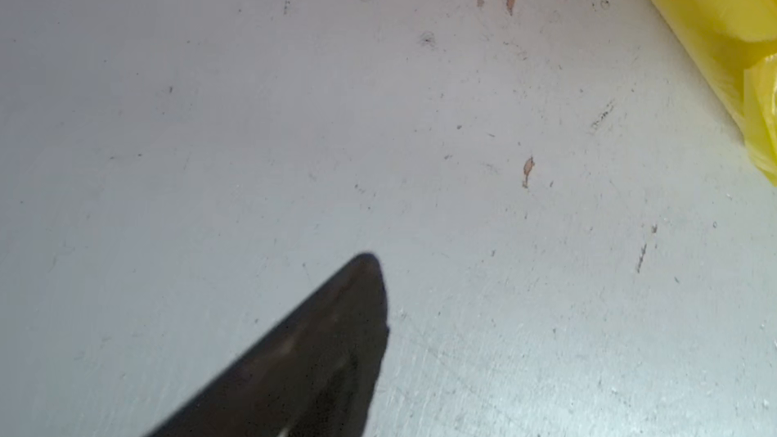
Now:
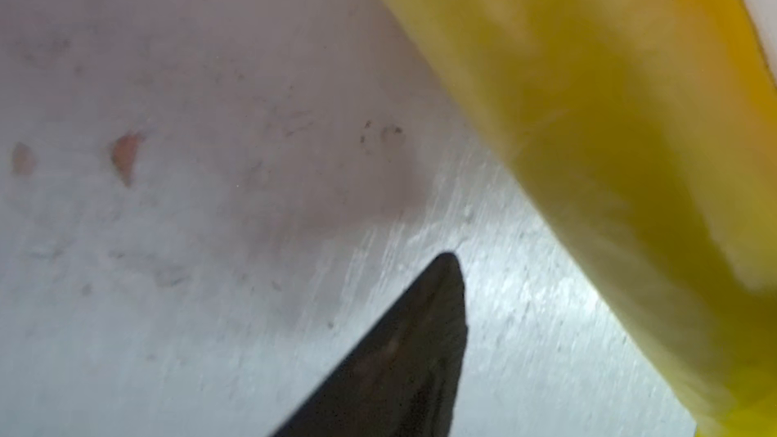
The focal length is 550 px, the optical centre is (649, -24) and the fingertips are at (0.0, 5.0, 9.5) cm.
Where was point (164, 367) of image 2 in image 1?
[518, 96]
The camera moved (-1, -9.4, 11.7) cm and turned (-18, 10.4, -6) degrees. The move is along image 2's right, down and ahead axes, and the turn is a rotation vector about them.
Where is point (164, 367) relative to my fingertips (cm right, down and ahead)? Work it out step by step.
In image 1: (518, 96)
Lens distortion: small
With the camera's turn undone = (518, 96) rotated by (18, -10.4, 6) degrees = (405, -97)
Parallax in y = -97 − 367 = -464 px
Pixels from centre = -97 − (-24) = -73 px
Depth = (focal length × move down − pixels from centre × move ahead) / parallax = (550 × (-9.4) − (-73) × 11.7) / (-464) = (-5170 − (-854.1)) / (-464) = -4315.9 / (-464) = 9.3 cm
Right of the camera ≈ -8.2 cm
Down from the camera ≈ 6.2 cm
Offset = (right, down, depth) − fingertips = (-8.2, 6.2, 9.3) − (0.0, 5.0, 9.5) = (-8.2, 1.2, -0.2) cm
Between the fingers? no
